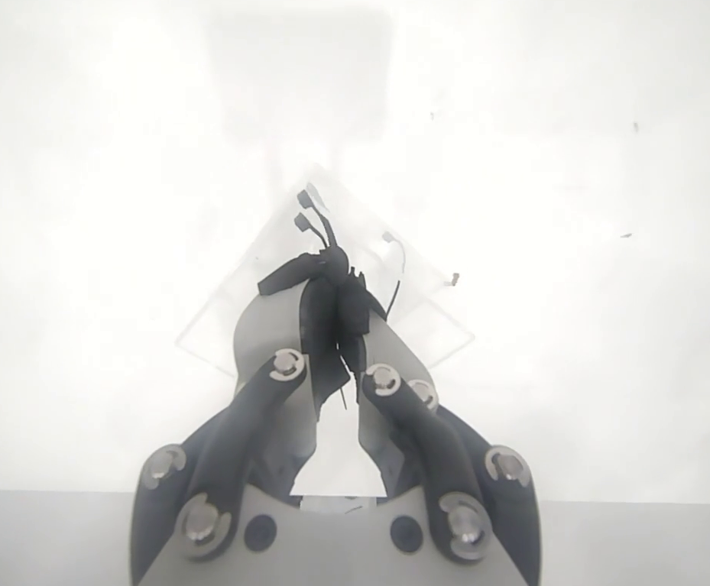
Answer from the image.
Which is closest to the camera between the point at (402, 418) and the point at (83, 391)? Reply in plain English.

That's the point at (402, 418).

Estimate depth: the point at (272, 44). In mm, please. Reply in plain English.

That's 123 mm.

What depth would a depth sensor at the camera report for the point at (623, 302) (mm)? Reply in plain English.

I'd say 179 mm.

